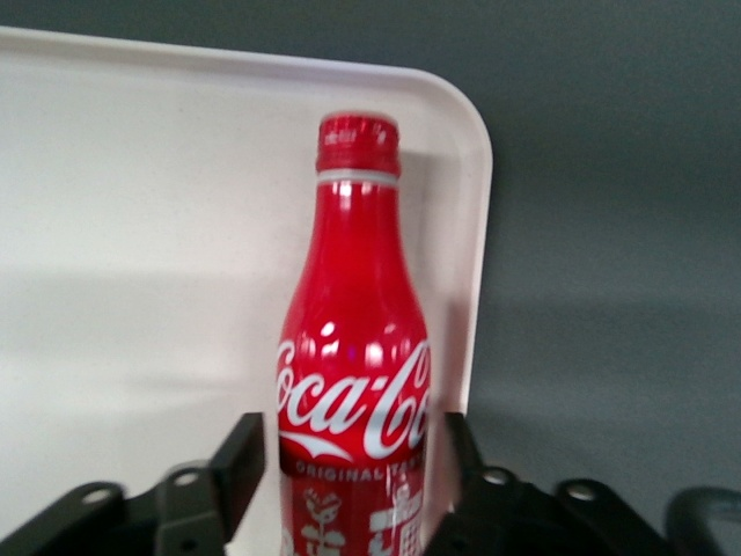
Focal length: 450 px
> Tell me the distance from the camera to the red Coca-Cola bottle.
That's 12.9 centimeters.
